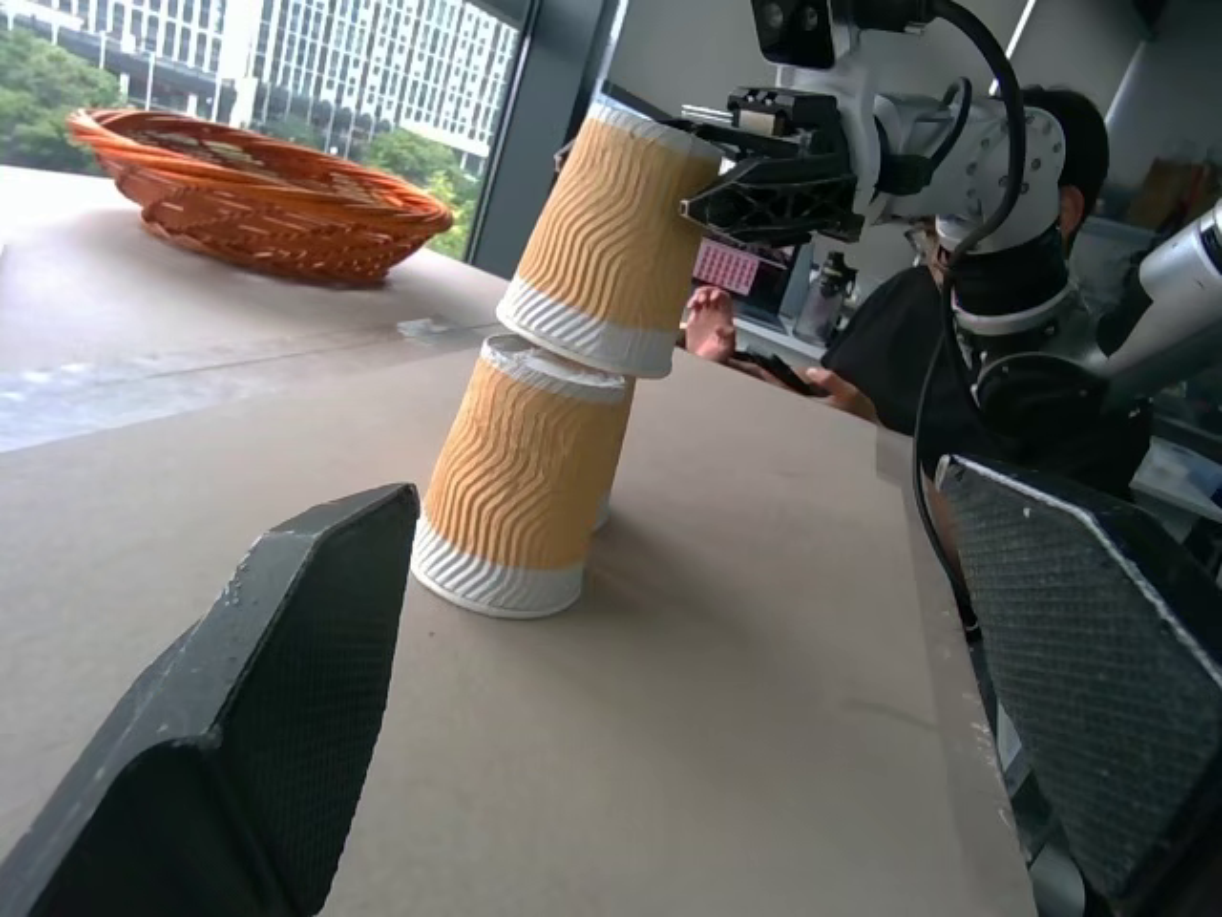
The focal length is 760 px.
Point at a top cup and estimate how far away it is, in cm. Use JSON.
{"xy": [600, 287], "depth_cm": 25.9}
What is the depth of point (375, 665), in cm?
8.4
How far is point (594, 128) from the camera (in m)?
0.261
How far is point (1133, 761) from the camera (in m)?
0.063
